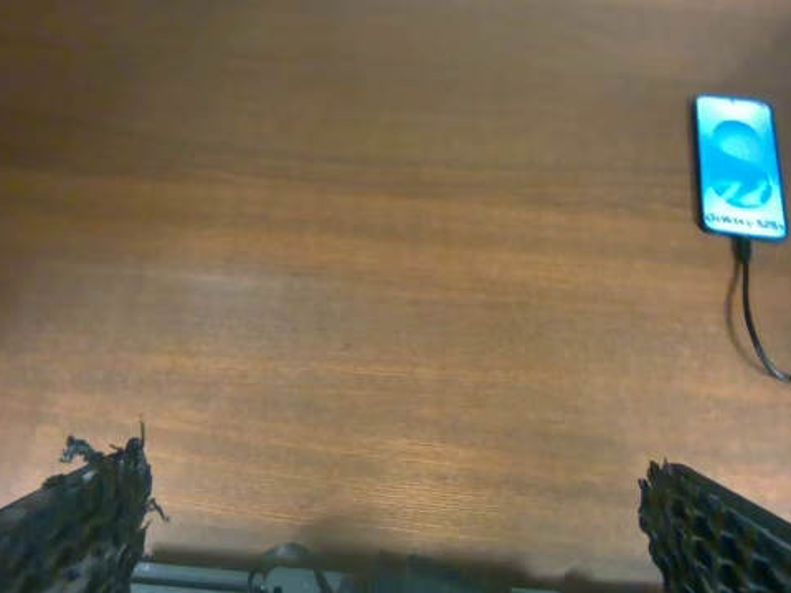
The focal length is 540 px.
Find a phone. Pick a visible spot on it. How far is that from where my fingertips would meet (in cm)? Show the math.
Where the fingertips would meet: pixel (401, 487), depth ≈ 9.5 cm
Phone: pixel (738, 162), depth ≈ 51.0 cm
Ahead = object depth - fingertip depth = 51.0 - 9.5 = 41.5 cm
Right of the fingertips ≈ 32.0 cm
Down from the fingertips ≈ -16.4 cm
Total distance = √(ahead² + right² + down²) = √(41.5² + 32.0² + (-16.4)²) = 54.9 cm
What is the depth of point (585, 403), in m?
0.43
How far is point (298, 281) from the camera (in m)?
0.46
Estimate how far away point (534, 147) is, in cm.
52.3
